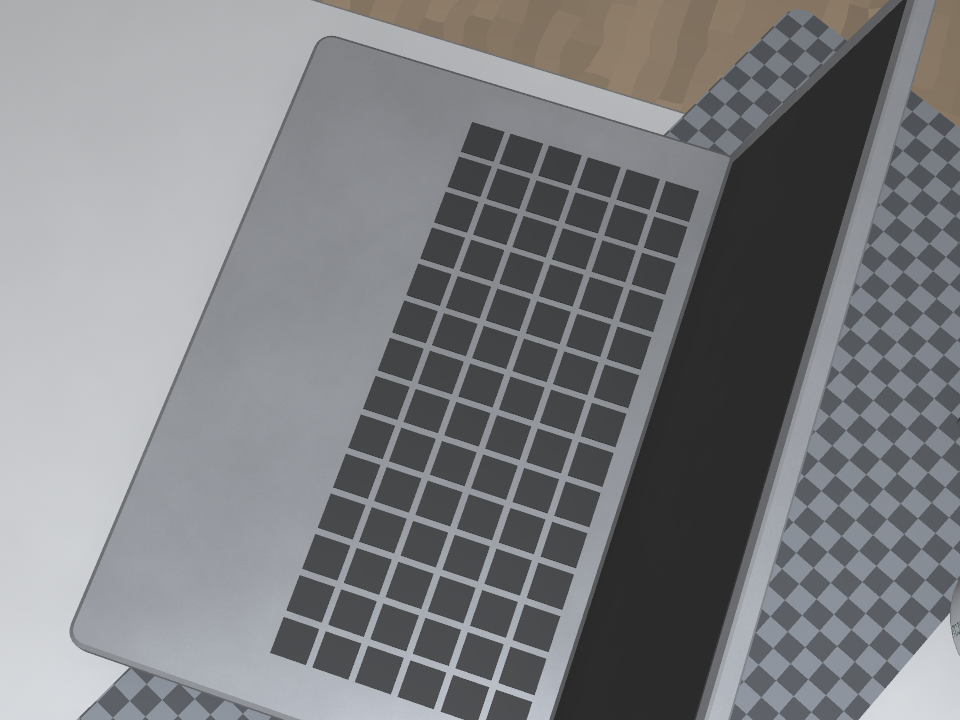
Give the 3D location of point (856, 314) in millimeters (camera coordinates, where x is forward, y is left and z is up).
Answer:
(776, -173, 21)

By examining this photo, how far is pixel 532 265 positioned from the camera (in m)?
0.770

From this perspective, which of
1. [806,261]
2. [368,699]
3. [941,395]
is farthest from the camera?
[941,395]

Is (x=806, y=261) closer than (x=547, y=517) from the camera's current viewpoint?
Yes

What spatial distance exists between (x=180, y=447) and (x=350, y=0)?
3.043 feet

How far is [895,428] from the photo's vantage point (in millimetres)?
758

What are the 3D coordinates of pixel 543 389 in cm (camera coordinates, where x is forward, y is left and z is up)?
(75.0, -2.8, -1.3)

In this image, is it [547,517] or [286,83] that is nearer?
[547,517]

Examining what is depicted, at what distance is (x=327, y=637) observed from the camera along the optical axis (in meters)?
0.714

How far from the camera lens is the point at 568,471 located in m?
0.739

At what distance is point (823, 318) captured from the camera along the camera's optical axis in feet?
1.860

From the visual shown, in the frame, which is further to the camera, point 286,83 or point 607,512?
point 286,83

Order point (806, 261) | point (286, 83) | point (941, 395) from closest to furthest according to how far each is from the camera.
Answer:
point (806, 261), point (941, 395), point (286, 83)

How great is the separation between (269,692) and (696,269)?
10.46 inches

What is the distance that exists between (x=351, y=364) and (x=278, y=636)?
12.5 cm

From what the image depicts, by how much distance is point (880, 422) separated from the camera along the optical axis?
759 millimetres

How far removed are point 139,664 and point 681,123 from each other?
35.3 centimetres

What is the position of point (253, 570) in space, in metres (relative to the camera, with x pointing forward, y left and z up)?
(0.724, 0.097, -0.090)

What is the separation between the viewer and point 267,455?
0.741 meters

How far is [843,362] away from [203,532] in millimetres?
296

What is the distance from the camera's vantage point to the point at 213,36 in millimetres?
826

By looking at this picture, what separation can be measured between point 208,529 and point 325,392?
0.259 ft

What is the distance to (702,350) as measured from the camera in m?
0.698
